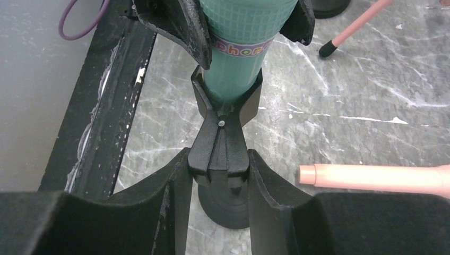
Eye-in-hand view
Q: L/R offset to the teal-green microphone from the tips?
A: right by 1.2 cm
